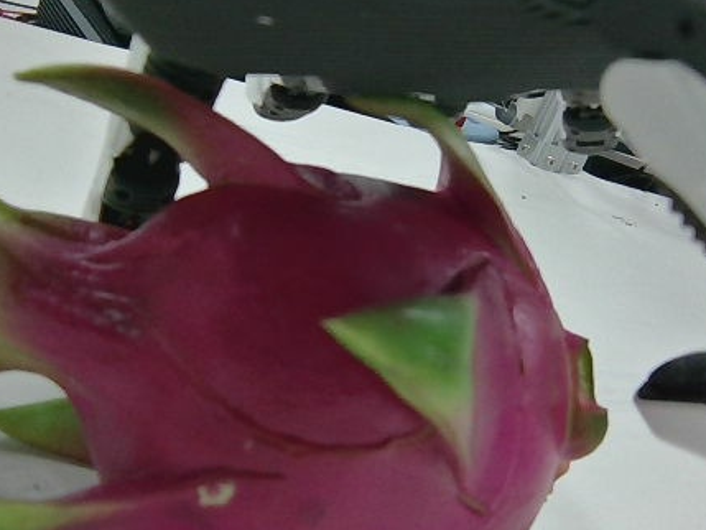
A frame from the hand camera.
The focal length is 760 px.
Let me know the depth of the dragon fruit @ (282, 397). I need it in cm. The dragon fruit @ (282, 397) sits about 11.0cm away.
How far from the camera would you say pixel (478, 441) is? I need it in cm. 12.5cm from the camera.
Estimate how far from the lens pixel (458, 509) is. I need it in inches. Roughly 5.1in.
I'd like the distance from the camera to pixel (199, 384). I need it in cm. About 11.1cm from the camera.
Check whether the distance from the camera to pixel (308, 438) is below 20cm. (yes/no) Yes
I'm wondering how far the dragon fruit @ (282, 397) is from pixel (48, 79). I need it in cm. It's about 6.8cm.
